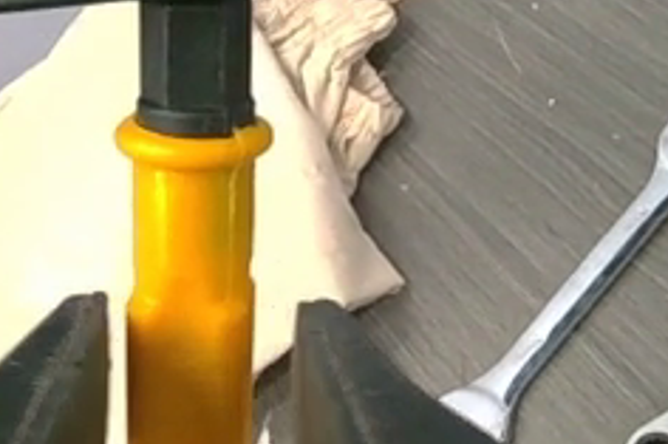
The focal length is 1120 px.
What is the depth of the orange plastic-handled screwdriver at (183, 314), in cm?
13.4
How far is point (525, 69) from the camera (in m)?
0.487
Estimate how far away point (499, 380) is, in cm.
41.6
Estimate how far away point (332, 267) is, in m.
0.456
